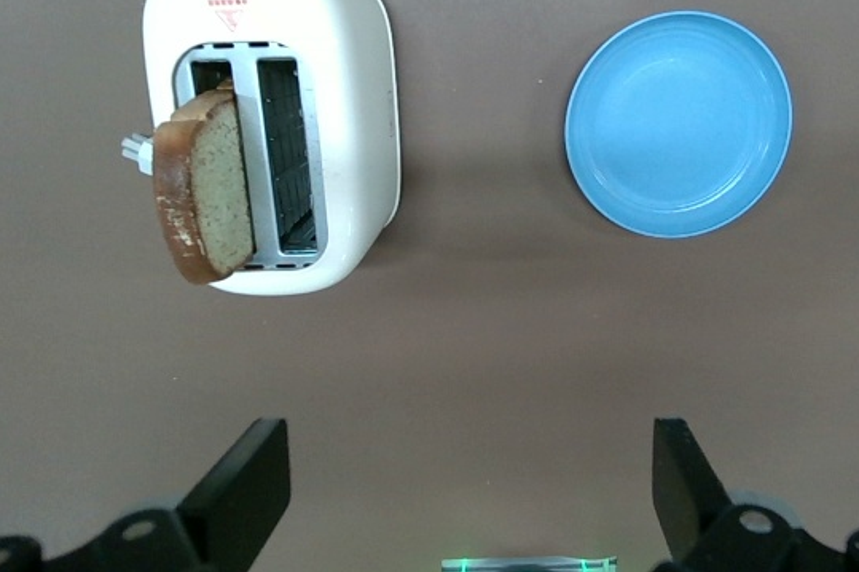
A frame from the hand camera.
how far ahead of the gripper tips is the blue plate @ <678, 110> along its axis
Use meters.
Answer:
0.398 m forward.
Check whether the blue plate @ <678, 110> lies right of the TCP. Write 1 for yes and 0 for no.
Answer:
1
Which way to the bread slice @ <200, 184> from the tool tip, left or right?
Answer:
Left!
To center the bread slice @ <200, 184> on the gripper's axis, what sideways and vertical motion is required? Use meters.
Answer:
Go 0.164 m left and 0.054 m up.
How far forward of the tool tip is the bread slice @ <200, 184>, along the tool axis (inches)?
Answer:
It's 7.2 in.
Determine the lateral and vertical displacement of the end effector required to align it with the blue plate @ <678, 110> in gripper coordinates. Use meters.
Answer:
Move 0.158 m right and 0.106 m up.
